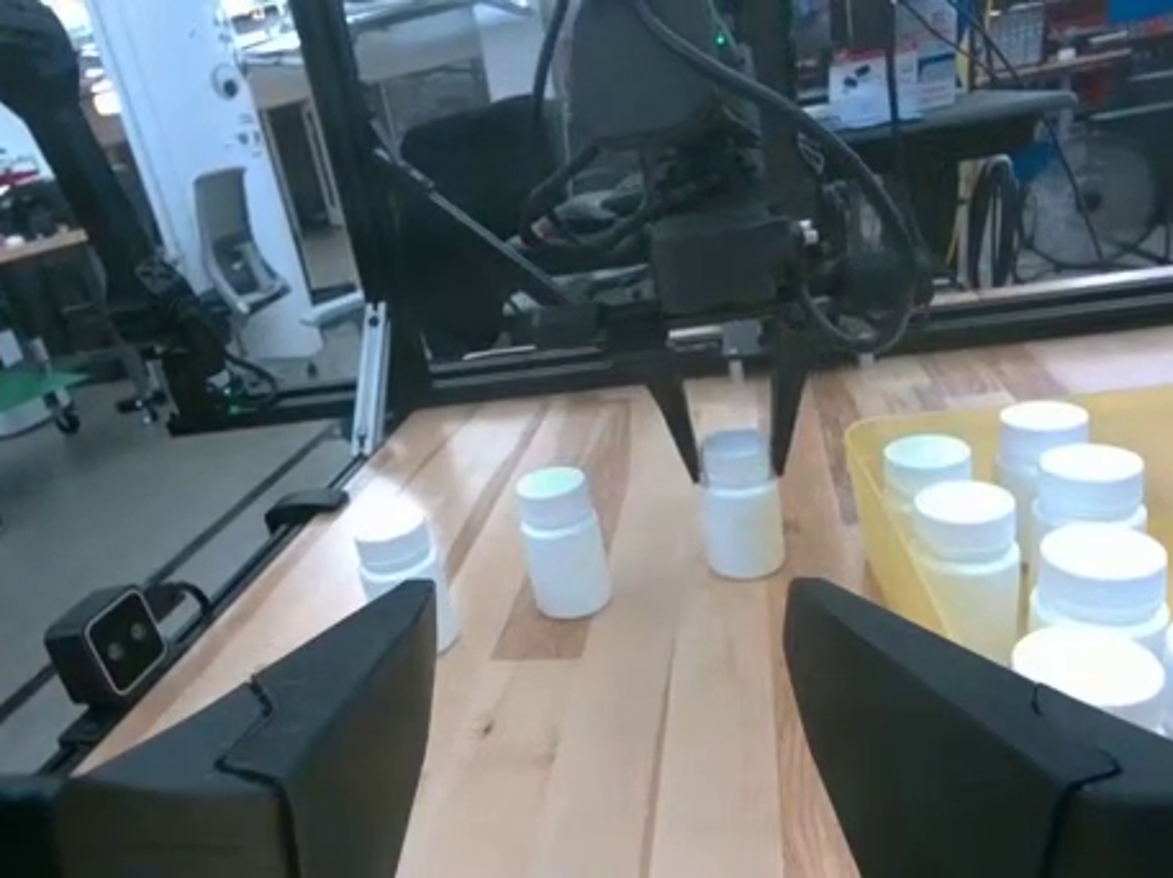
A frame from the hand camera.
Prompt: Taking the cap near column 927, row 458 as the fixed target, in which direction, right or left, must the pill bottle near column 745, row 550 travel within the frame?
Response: right

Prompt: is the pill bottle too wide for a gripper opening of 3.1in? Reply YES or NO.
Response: NO

